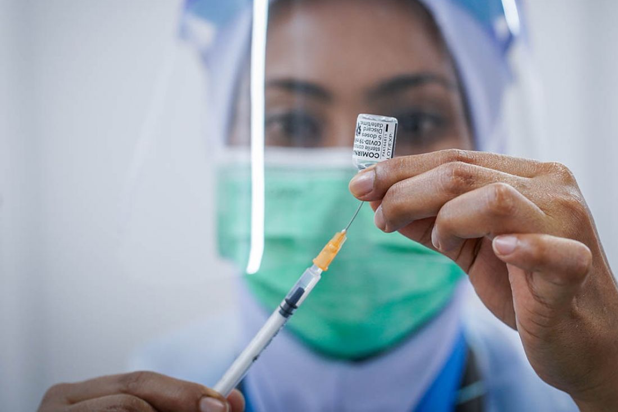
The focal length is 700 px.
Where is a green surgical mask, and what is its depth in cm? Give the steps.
Location: (351, 281)
Opposite edges: (218, 182), (422, 323)
Span in pixels = sqrt((422 - 218)^2 + (323 - 182)^2) = 248 px
Actual span: about 14.0 cm
Distance from the camera = focal length * actual span / span in pixels = 700 * 14.0 / 248 = 39.5 cm
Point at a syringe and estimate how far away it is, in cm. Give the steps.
Location: (284, 312)
Opposite edges: (221, 394), (362, 204)
Span in pixels = sqrt((362 - 221)^2 + (394 - 204)^2) = 237 px
Actual span: about 9.3 cm
Distance from the camera = focal length * actual span / span in pixels = 700 * 9.3 / 237 = 27.5 cm
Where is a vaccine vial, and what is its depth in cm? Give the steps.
Location: (373, 139)
Opposite edges: (360, 170), (384, 116)
Span in pixels = sqrt((384 - 360)^2 + (170 - 116)^2) = 59 px
Actual span: about 2.2 cm
Distance from the camera = focal length * actual span / span in pixels = 700 * 2.2 / 59 = 26.1 cm
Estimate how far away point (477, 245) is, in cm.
28.7
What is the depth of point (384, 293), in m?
0.400
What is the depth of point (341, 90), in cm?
39.8
